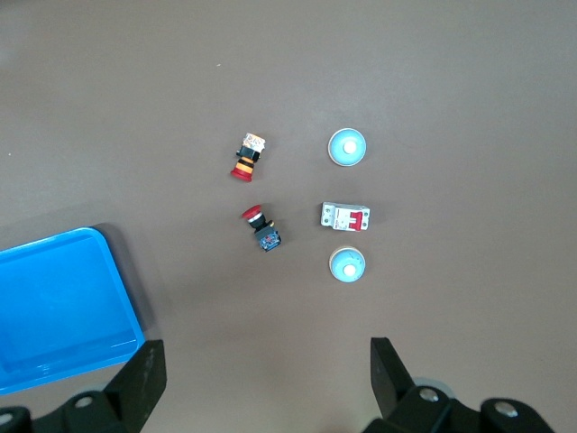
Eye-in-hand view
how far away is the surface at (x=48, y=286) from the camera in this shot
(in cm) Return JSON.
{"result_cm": 65.5}

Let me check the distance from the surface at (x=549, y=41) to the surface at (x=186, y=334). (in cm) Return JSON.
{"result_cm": 81.7}

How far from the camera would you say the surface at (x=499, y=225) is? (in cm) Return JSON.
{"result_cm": 62.5}

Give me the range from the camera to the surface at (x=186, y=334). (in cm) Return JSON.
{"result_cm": 67.3}

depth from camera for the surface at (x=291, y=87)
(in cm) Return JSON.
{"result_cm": 58.8}

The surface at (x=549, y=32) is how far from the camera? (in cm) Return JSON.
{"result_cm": 56.4}

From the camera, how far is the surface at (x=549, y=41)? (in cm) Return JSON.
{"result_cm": 56.7}

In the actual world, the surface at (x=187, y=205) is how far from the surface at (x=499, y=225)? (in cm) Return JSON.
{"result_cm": 56.4}

